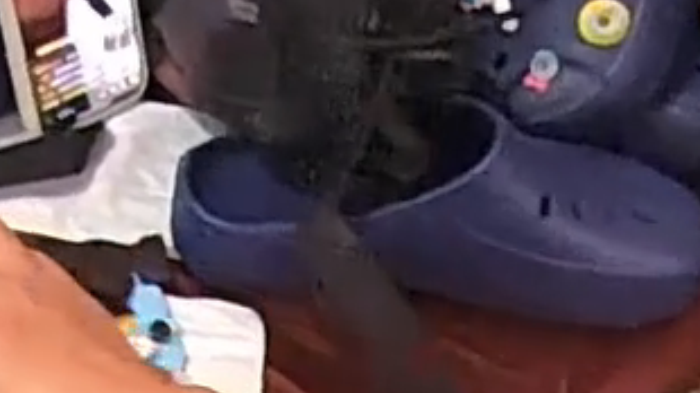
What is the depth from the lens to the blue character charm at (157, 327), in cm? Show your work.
Edge pixels: (136, 278), (166, 374)
Real size across the line of sight ~ 4.6 cm
Apparent size = sqrt((166 - 136)**2 + (374 - 278)**2) = 101 px
Focal length ~ 1310 px
Distance from the camera = focal length * real size / apparent size = 1310 * 4.6 / 101 = 59.7 cm
